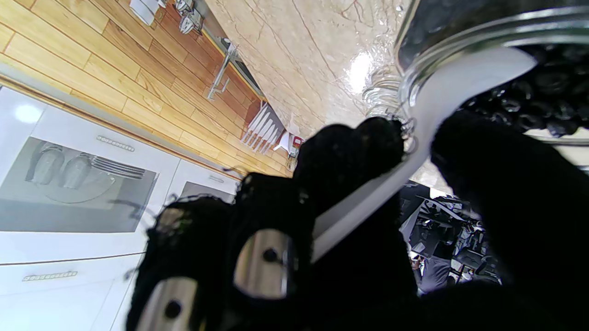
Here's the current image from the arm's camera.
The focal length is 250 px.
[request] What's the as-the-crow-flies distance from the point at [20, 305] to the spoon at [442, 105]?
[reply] Approx. 21.5 inches
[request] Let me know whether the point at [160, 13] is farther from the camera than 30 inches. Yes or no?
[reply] No
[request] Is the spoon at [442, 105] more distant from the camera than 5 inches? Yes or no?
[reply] No
